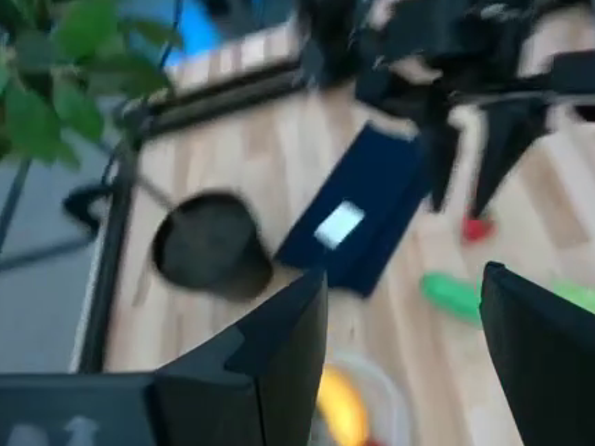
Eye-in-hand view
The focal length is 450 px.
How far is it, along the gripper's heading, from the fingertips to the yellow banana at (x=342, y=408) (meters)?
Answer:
Around 0.222 m forward.
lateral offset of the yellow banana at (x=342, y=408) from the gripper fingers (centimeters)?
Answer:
2.7 cm to the left, approximately.
